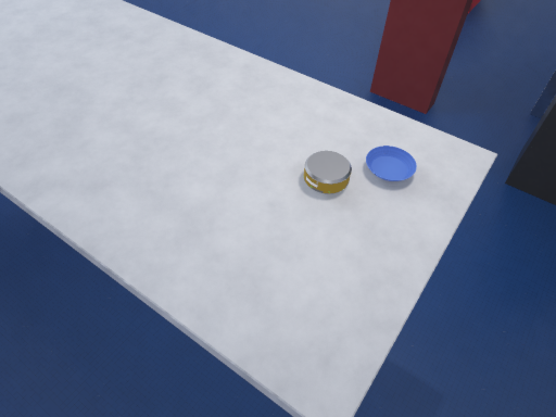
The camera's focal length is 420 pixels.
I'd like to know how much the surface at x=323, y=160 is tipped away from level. 0 degrees.
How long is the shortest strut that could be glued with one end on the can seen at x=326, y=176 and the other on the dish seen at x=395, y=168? 3 cm.
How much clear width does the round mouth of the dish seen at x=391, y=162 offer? 9 cm.
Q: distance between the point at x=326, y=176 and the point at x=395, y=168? 15 cm.
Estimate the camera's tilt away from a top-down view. 41 degrees.
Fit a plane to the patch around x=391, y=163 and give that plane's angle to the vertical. 89 degrees.
